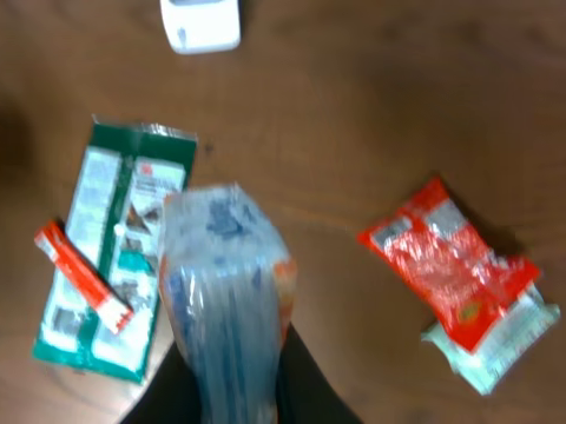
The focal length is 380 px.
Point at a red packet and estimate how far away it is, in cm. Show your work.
Location: (469, 282)
Edges: (395, 214), (505, 313)
Size in the image = sqrt((505 - 395)^2 + (313 - 214)^2) = 148 px
Actual size: about 14.9 cm
Distance from the camera = focal length * actual size / size in the image = 380 * 14.9 / 148 = 38.3 cm
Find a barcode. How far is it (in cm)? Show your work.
Location: (386, 234)
Edges: (375, 244), (407, 218)
Size in the image = sqrt((407 - 375)^2 + (244 - 218)^2) = 41 px
Actual size: about 4.4 cm
Distance from the camera = focal length * actual size / size in the image = 380 * 4.4 / 41 = 40.8 cm
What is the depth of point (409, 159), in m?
0.455
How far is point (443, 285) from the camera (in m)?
0.399
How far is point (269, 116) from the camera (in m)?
0.476
